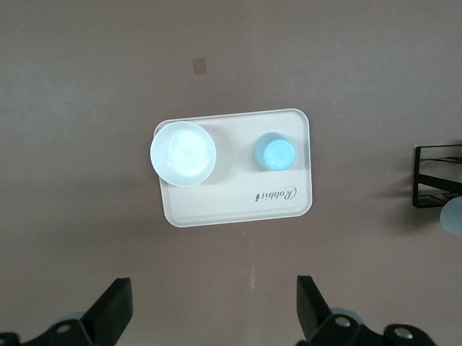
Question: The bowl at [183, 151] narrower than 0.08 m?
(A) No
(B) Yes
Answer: (A) No

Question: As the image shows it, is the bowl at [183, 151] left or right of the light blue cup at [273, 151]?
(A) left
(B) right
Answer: (A) left

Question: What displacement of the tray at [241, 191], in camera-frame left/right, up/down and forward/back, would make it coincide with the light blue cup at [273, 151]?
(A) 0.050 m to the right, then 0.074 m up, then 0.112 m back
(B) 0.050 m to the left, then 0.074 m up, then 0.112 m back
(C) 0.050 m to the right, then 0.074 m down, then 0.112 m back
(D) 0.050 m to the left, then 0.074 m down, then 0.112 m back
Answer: (A) 0.050 m to the right, then 0.074 m up, then 0.112 m back

